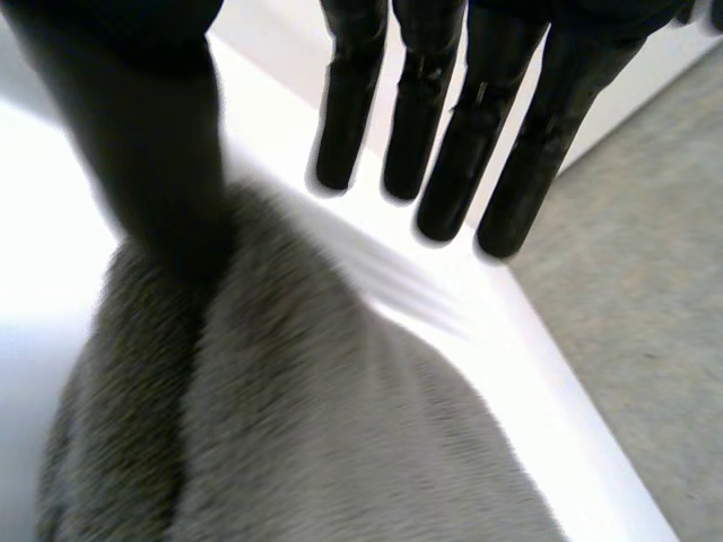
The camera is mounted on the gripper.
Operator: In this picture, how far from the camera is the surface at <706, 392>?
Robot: 54.7 cm.
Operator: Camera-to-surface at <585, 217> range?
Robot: 76.3 cm.
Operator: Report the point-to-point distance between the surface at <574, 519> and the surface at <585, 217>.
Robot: 54.4 cm.
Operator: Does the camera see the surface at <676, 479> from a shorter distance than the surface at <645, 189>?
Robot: Yes.
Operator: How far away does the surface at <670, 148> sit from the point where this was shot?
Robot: 70.0 cm.
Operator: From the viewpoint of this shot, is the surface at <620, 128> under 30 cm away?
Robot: No.
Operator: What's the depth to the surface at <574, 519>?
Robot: 35.8 cm.
